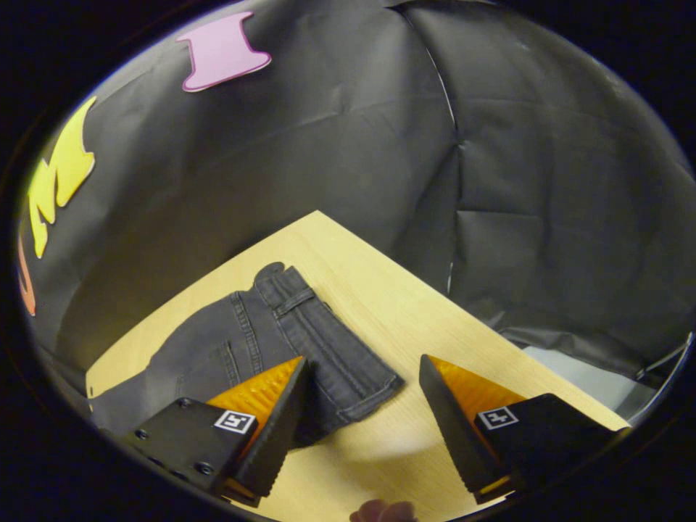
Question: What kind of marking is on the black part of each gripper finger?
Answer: A black and white square tag

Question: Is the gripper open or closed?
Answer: The gripper is open, with a wide gap between its two jaws.

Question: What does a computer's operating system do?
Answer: It manages the computer's hardware and lets other programs run on it.

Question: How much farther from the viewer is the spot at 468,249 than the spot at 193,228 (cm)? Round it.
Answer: About 29 cm

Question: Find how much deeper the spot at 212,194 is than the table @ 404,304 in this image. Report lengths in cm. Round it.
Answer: About 17 cm

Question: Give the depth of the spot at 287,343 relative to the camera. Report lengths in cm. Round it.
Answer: About 20 cm

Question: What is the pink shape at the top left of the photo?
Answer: It is a cut-out letter I.

